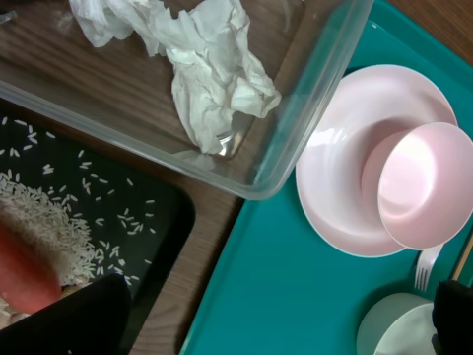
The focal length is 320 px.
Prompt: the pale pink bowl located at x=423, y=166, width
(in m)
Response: Somewhere near 0.116 metres.

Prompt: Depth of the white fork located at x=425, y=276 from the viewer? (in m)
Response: Roughly 0.367 metres.

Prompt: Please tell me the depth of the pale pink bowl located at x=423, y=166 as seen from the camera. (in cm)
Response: About 34.2 centimetres from the camera.

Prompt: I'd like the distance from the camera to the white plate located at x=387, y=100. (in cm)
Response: I'd say 31.7 centimetres.

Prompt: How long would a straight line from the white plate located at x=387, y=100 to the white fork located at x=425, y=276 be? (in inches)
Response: 8.1 inches

